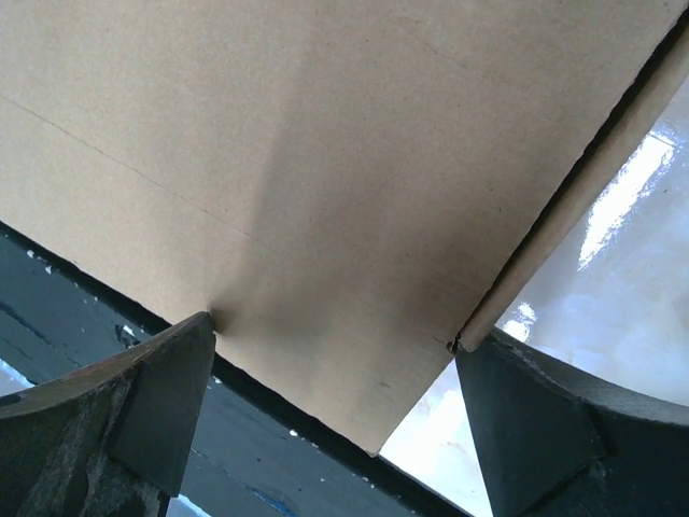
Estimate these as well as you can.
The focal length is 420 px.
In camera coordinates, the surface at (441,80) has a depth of 9.0 centimeters.
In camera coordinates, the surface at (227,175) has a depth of 11.8 centimeters.
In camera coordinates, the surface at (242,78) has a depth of 10.5 centimeters.
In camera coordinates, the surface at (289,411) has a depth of 23.8 centimeters.
